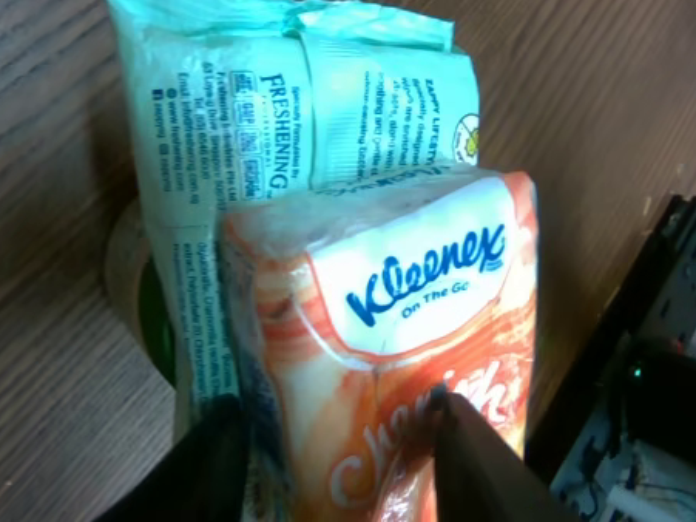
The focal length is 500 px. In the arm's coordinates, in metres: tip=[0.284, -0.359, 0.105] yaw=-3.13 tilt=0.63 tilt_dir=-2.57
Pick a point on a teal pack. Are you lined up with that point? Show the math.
Teal pack: at (306, 94)
Where the gripper would land if lowered straight down: (328, 422)
Gap right in the image ≈ -0.003 m
Gap up in the image ≈ 0.060 m
Image right, in the arm's axes = (cos(yaw), sin(yaw)) = (cos(-3.13), sin(-3.13)) = (-1.000, -0.012)
Image up, in the arm's axes = (-sin(yaw), cos(yaw)) = (0.012, -1.000)
Move = gap right · image right + gap up · image up = -0.003 · (-1.000, -0.012) + 0.060 · (0.012, -1.000) = (0.004, -0.060) m
Goal = tip + move = (0.284, -0.359) + (0.004, -0.060) = (0.288, -0.419) m
Distance to move = √(0.004² + (-0.060)²) = 0.060 m
Lined up (within 0.02 m)? 0.060 ≥ 0.02, so no
